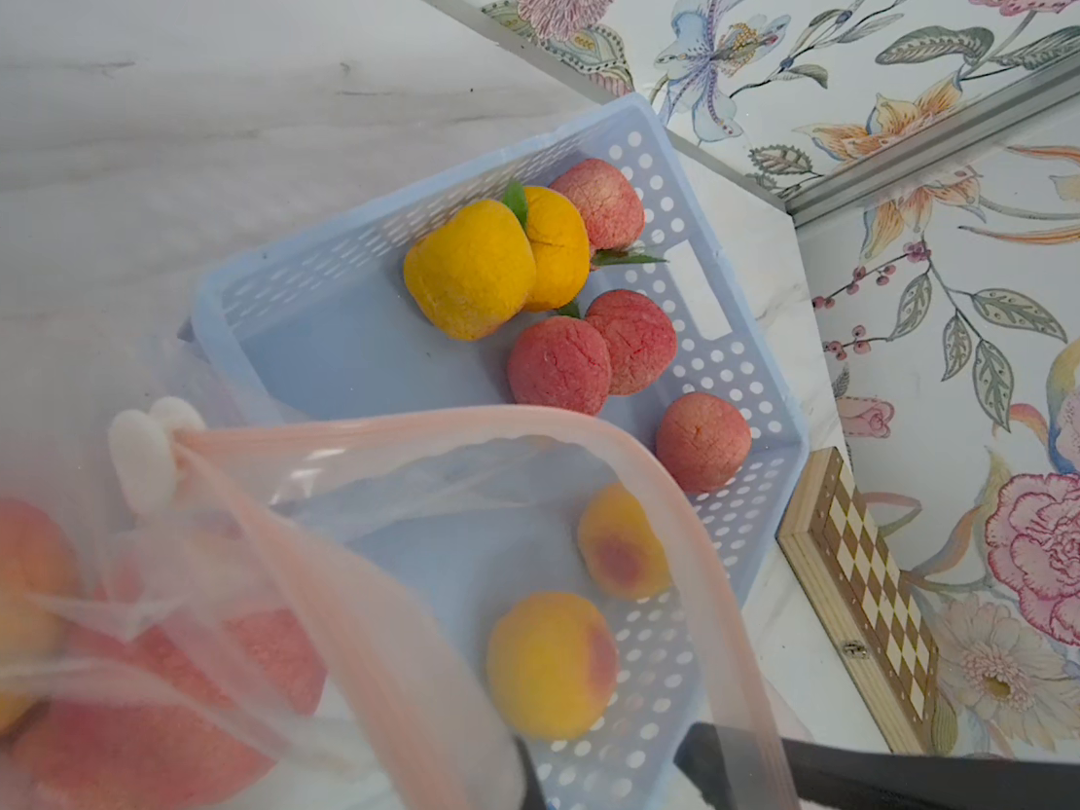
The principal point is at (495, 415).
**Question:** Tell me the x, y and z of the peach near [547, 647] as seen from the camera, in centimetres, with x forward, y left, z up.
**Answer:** (29.5, -2.6, -10.1)

